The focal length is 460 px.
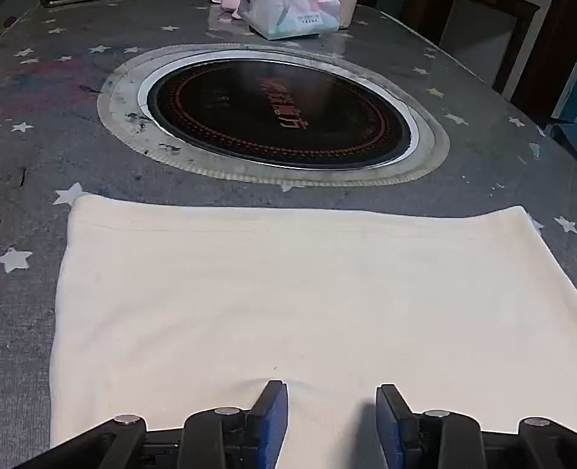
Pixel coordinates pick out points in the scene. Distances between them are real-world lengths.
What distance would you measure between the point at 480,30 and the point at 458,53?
0.261 meters

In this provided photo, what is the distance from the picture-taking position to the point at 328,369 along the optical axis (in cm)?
18.1

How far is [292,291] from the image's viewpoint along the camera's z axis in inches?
8.31

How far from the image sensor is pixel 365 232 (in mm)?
254

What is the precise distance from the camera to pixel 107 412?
0.484 ft

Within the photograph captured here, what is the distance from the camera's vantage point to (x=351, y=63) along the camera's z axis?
0.535m

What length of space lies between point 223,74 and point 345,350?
0.340 m

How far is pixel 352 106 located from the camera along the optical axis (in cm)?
42.9

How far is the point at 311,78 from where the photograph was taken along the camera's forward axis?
0.470 meters

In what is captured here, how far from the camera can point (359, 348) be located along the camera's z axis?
0.192m

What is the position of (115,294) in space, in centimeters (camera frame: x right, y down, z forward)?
(-7.6, 2.4, 18.9)

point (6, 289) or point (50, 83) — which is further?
point (50, 83)

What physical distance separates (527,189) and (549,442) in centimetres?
33.7

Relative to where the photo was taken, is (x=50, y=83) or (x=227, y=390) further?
(x=50, y=83)

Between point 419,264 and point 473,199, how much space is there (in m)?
0.114

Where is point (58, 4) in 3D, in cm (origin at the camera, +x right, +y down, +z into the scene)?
(-39.6, -39.8, 63.9)

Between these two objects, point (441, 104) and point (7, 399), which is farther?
point (441, 104)

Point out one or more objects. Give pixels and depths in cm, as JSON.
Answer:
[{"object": "round black cooktop", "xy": [280, 115], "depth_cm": 38.5}, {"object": "cream shirt", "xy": [317, 306], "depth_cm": 20.7}]
